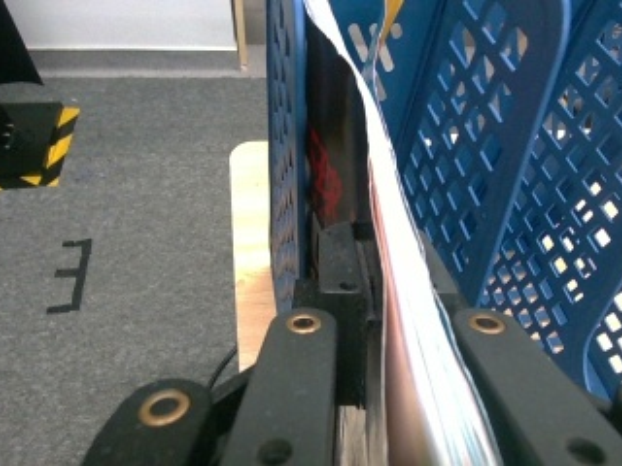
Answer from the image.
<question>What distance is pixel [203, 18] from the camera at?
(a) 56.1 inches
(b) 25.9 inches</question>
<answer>(a)</answer>
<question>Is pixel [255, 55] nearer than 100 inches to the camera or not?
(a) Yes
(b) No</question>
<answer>(a)</answer>
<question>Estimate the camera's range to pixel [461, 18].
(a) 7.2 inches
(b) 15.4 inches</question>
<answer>(a)</answer>
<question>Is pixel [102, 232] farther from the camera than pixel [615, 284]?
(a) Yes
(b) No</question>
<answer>(a)</answer>
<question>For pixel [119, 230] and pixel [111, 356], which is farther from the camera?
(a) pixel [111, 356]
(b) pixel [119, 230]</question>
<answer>(b)</answer>
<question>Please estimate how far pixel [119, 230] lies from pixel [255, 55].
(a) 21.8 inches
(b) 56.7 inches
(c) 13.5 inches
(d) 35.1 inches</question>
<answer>(d)</answer>
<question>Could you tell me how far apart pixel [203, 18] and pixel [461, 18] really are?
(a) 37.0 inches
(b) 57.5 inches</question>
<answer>(b)</answer>
